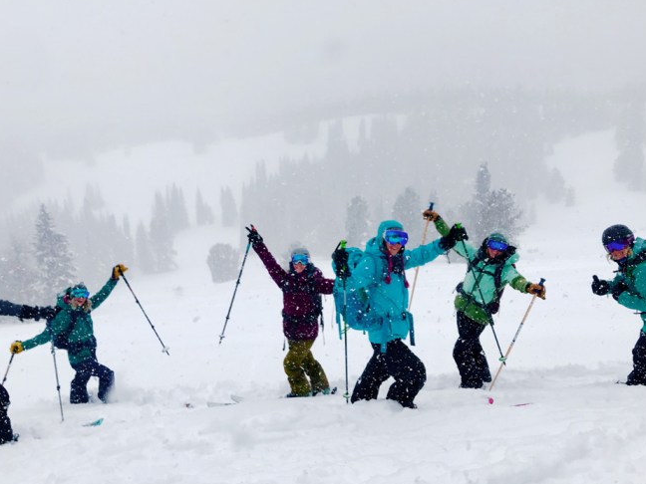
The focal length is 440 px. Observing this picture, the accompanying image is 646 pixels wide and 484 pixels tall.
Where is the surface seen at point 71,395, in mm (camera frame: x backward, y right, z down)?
(-8213, -4801, 2944)

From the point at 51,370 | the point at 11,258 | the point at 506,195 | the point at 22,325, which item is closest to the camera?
the point at 51,370

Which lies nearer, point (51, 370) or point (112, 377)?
point (112, 377)

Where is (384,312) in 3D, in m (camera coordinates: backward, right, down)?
(-5.80, 0.80, 0.92)

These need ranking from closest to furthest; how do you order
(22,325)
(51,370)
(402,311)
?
(402,311)
(51,370)
(22,325)

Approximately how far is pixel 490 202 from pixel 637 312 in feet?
129

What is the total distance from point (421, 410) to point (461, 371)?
1967mm

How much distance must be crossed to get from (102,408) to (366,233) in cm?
7041

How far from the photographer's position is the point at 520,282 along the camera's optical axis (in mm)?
6807

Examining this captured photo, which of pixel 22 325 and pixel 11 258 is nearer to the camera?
pixel 22 325

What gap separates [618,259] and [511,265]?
1386mm

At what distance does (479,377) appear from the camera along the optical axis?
7.61 m

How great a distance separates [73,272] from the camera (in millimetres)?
46665

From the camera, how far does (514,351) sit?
10834 mm

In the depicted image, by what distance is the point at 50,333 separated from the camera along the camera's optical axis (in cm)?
786

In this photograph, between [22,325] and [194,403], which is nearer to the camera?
[194,403]

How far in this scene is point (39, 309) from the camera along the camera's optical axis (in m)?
7.03

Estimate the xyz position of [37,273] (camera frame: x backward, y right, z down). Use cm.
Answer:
(-4975, -3300, 365)

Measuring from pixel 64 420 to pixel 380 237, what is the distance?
5.85 meters

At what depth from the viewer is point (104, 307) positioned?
41599 mm

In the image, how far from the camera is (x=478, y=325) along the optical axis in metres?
7.35

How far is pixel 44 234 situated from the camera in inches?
1746

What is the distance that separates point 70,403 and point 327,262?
206 feet
